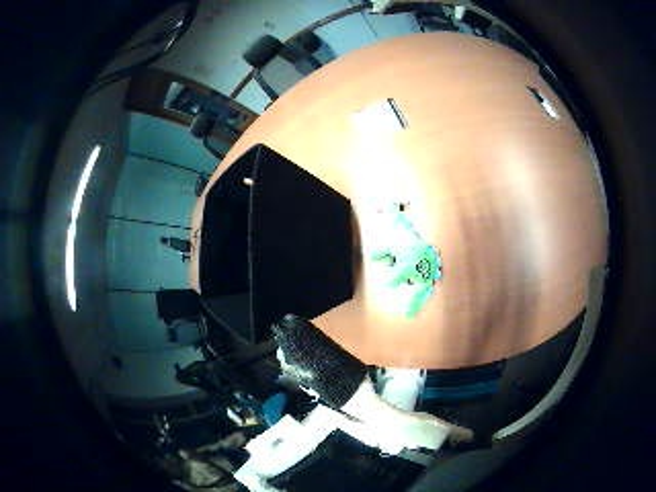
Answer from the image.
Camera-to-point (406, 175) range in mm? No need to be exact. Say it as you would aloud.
three hundred thirty millimetres
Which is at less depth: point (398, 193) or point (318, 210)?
point (318, 210)
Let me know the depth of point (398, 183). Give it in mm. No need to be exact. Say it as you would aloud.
three hundred forty-one millimetres
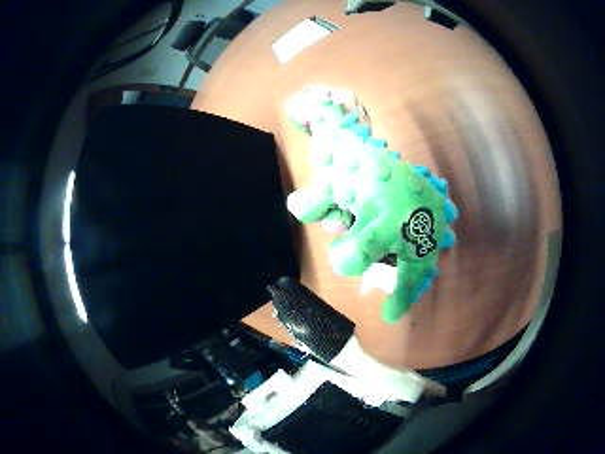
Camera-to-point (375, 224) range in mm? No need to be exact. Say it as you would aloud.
ninety-one millimetres
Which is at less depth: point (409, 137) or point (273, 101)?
point (409, 137)
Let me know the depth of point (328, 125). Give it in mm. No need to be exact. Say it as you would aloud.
one hundred fifteen millimetres
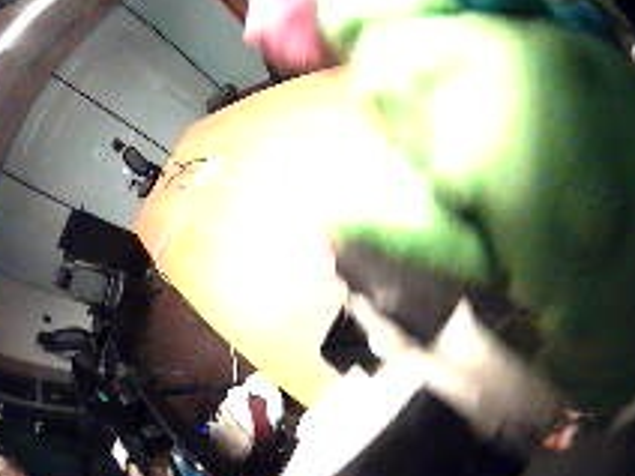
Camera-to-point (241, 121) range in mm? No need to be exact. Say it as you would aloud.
one thousand two hundred fifty-two millimetres
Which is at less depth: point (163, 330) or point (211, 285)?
point (211, 285)
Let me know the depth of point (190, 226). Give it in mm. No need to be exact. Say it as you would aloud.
one thousand forty-one millimetres
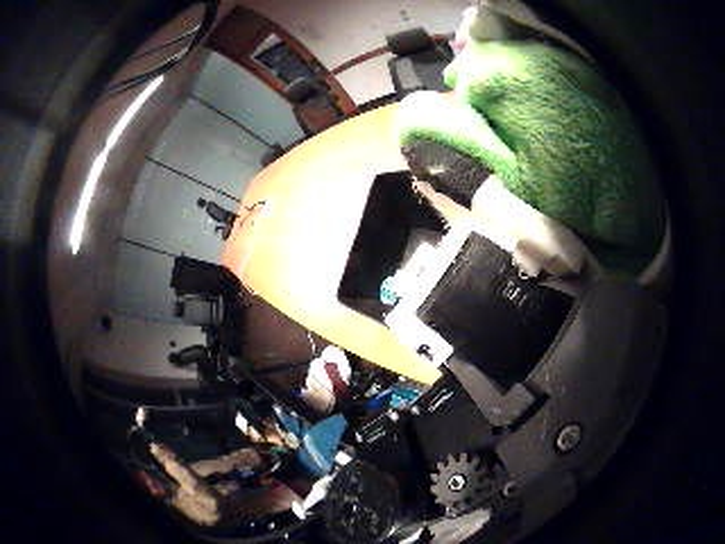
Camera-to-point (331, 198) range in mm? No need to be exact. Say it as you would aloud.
eight hundred thirty millimetres
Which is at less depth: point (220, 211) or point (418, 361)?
point (418, 361)
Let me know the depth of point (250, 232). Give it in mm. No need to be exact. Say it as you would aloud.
one thousand three hundred thirty millimetres
